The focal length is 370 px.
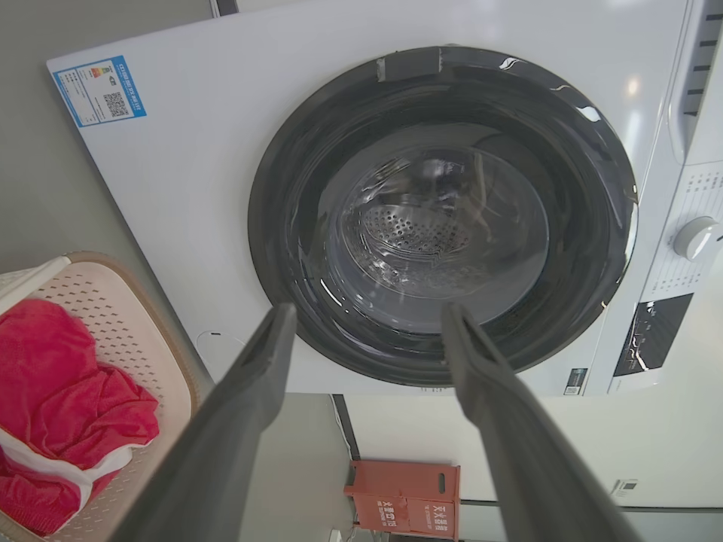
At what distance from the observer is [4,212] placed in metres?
0.445

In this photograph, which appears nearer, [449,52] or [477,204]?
[449,52]

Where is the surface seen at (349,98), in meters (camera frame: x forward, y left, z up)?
(0.412, 0.013, 0.187)

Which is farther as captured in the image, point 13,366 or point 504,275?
point 504,275

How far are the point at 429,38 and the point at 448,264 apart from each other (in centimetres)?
30.0

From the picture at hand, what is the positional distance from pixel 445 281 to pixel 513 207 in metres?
0.155

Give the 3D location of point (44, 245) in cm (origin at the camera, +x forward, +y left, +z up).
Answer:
(48.8, 41.2, 3.3)

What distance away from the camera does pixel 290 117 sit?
435 mm

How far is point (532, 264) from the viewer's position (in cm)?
51.4

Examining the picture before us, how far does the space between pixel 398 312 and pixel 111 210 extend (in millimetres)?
485

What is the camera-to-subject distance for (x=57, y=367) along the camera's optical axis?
437 mm

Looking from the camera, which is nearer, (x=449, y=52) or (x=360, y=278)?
(x=449, y=52)

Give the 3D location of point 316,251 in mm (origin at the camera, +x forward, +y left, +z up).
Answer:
(548, 64, 28)

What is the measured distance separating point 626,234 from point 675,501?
80.35 inches

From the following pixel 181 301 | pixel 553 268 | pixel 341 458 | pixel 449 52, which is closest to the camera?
pixel 449 52

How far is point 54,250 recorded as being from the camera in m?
0.500

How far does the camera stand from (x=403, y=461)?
1.998m

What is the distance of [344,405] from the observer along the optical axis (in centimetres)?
175.5

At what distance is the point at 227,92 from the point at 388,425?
1.709 metres

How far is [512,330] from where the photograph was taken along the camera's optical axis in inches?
21.99

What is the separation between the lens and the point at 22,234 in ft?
1.516

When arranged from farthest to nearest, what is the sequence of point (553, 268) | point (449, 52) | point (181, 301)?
1. point (181, 301)
2. point (553, 268)
3. point (449, 52)

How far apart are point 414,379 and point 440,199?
315mm
